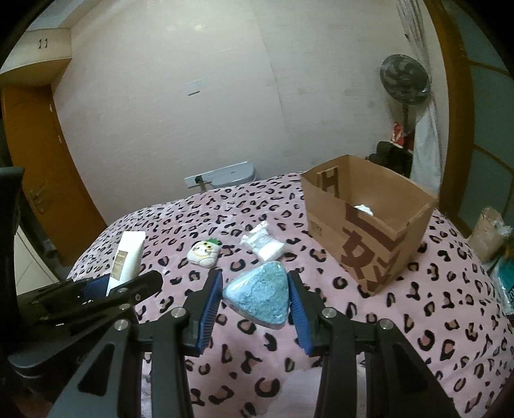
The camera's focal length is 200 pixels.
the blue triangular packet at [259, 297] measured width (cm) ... 3.6
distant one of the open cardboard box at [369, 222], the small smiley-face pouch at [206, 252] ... small smiley-face pouch
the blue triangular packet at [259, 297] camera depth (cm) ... 9.7
